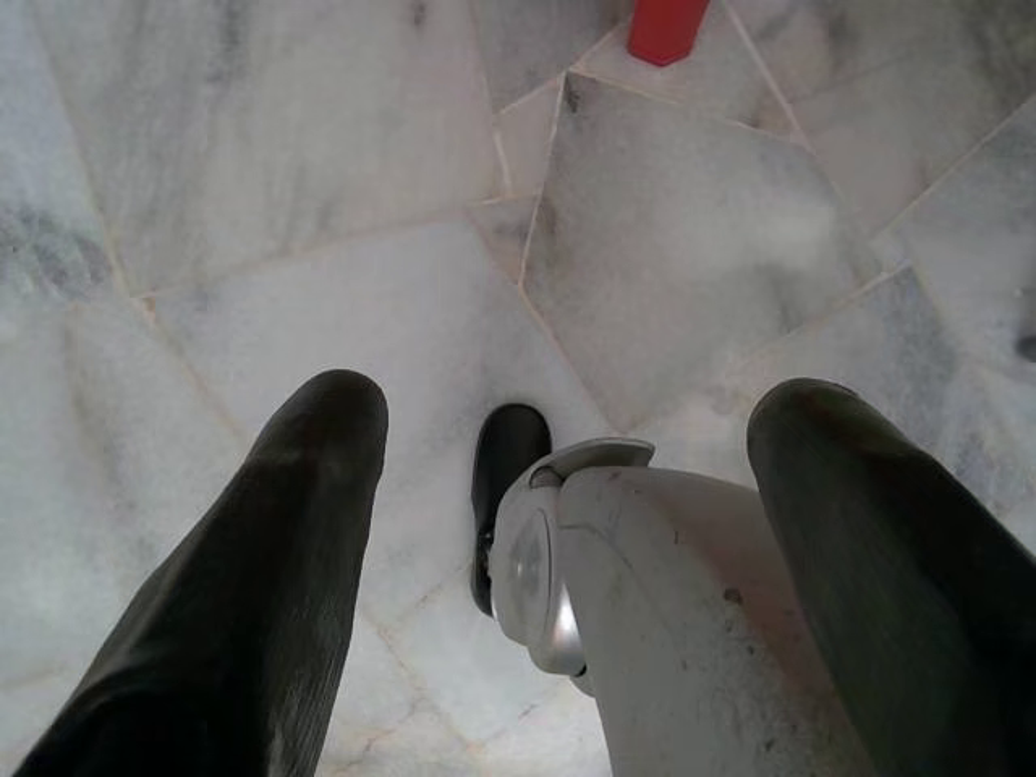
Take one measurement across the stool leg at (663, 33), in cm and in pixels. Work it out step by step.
Actual size ≈ 6.2 cm
Edges: (628, 33), (698, 33)
Size in the image = 698 − 628 = 70 px
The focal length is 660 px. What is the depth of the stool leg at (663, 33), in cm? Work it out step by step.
Depth = focal length × actual size ÷ size in the image = 660 × 6.2 ÷ 70 = 58.5 cm
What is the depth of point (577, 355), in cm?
62.8
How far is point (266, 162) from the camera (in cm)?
60.4
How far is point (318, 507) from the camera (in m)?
0.071
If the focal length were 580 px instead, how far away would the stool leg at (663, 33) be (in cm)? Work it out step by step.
Depth = focal length × actual size ÷ size in the image = 580 × 6.2 ÷ 70 = 51.4 cm
